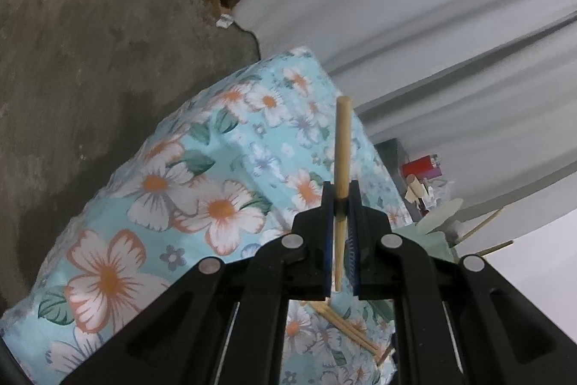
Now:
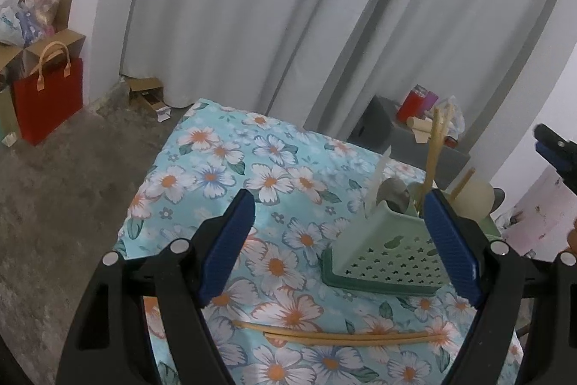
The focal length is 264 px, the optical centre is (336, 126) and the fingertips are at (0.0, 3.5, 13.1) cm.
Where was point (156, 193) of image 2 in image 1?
[256, 104]
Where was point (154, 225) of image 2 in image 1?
[247, 133]
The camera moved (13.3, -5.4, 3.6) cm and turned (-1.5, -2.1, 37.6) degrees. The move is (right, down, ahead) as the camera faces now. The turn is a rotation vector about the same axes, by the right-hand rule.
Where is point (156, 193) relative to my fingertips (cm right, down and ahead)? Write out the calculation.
Same point in image 1: (256, 104)
Lens distortion: too large to triangulate
Depth ~ 24.9 cm
Right of the camera ~ -21.0 cm
Down from the camera ~ 7.9 cm
Offset = (right, down, depth) - fingertips = (-21.0, 7.9, 24.9) - (0.0, 3.5, 13.1) = (-21.0, 4.4, 11.8) cm
Between the fingers? no
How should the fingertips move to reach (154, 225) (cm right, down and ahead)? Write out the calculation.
Same point in image 1: (247, 133)
Lens distortion: too large to triangulate
Depth ~ 21.5 cm
Right of the camera ~ -19.1 cm
Down from the camera ~ 10.4 cm
Offset = (right, down, depth) - fingertips = (-19.1, 10.4, 21.5) - (0.0, 3.5, 13.1) = (-19.1, 6.9, 8.4) cm
Between the fingers? no
